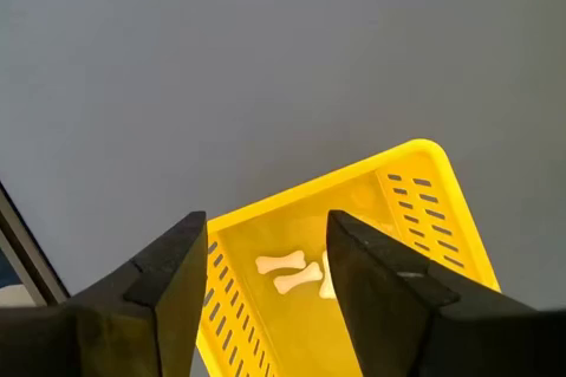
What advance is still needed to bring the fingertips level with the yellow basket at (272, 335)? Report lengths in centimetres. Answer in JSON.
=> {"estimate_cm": 6.9}
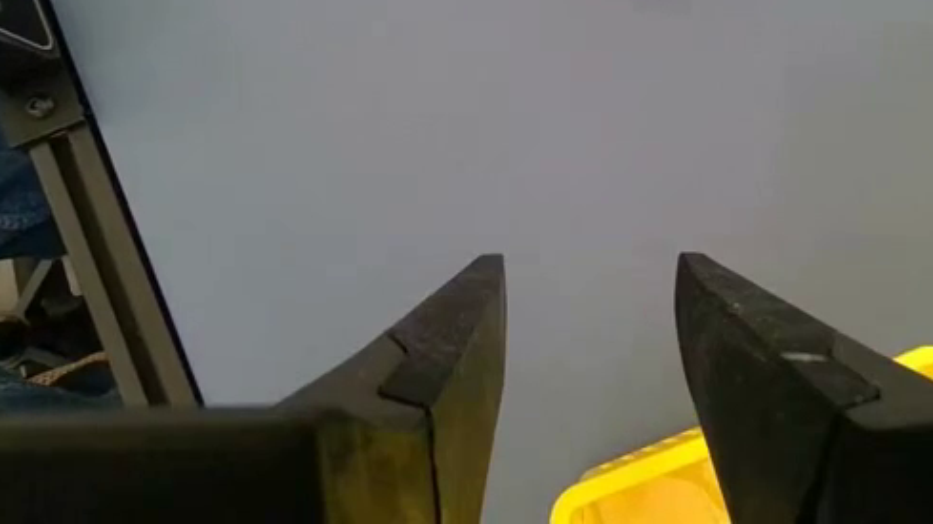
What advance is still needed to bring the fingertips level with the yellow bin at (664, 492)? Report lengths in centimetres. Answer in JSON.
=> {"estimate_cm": 5.6}
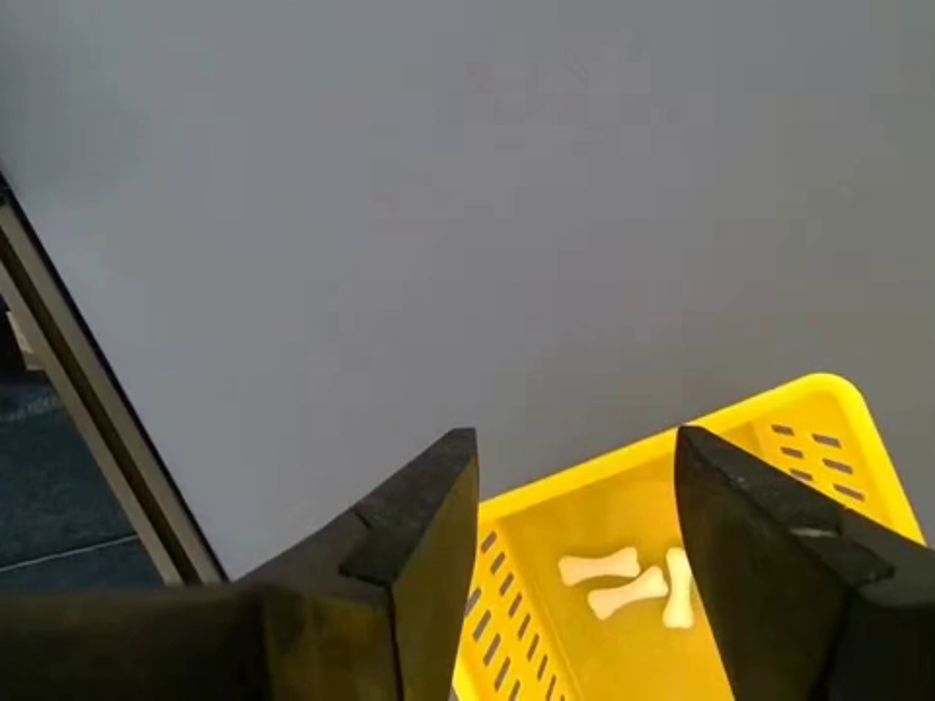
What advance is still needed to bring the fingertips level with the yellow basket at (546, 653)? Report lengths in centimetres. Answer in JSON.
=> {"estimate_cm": 5.9}
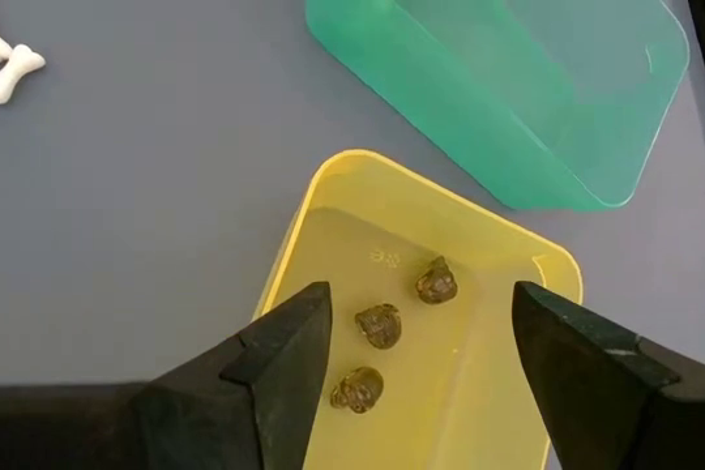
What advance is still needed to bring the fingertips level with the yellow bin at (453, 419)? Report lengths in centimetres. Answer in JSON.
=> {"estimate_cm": 7.4}
